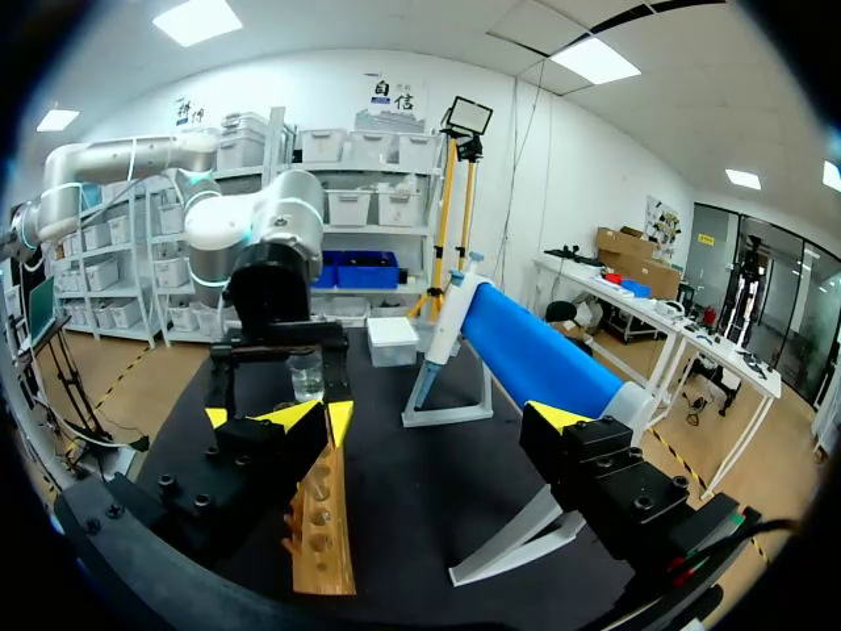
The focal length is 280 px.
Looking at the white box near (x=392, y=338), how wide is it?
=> 4 inches
